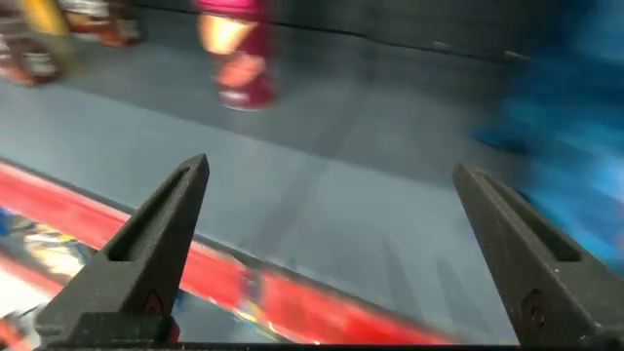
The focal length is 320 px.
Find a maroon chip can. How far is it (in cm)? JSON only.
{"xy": [232, 19], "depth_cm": 31.5}
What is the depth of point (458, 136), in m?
0.350
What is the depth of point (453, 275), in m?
0.229
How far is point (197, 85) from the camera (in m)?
0.426
